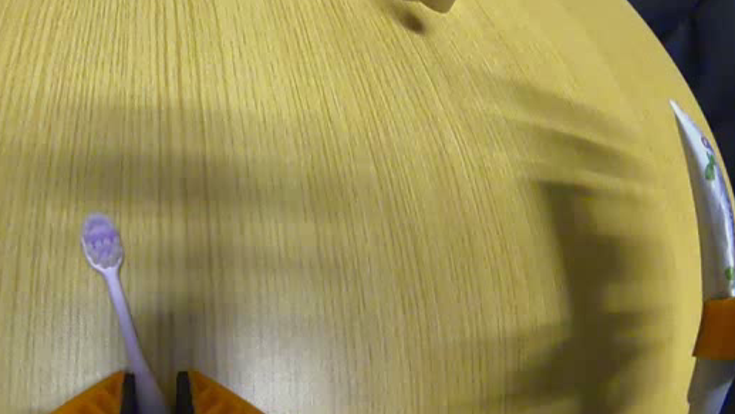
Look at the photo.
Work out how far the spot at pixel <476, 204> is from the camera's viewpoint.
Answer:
~9.2 inches
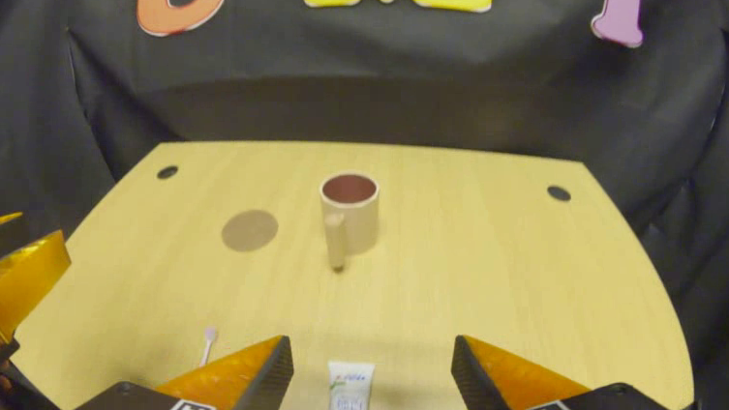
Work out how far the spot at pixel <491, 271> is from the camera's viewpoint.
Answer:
~16.3 inches
